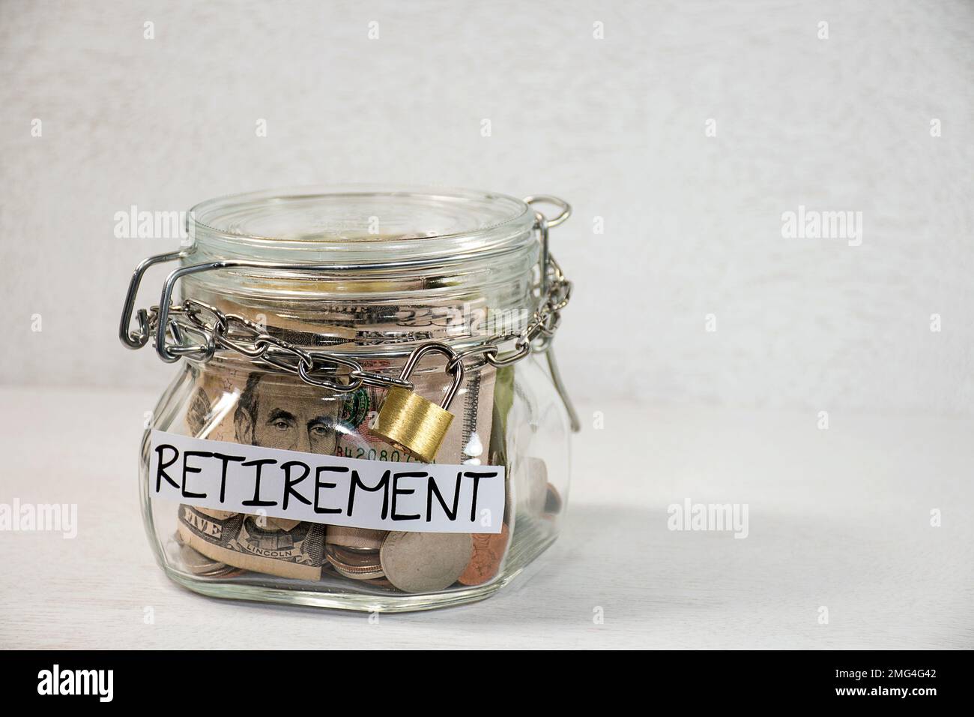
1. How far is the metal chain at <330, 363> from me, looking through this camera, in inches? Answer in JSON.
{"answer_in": 16.5}
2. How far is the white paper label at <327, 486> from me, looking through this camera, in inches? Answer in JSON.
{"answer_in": 16.4}
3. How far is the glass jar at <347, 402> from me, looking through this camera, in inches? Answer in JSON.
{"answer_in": 16.7}
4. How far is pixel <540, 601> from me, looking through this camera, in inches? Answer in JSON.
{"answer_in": 17.7}
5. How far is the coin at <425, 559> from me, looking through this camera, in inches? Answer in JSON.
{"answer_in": 16.8}
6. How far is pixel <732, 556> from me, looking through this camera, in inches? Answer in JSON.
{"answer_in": 19.3}
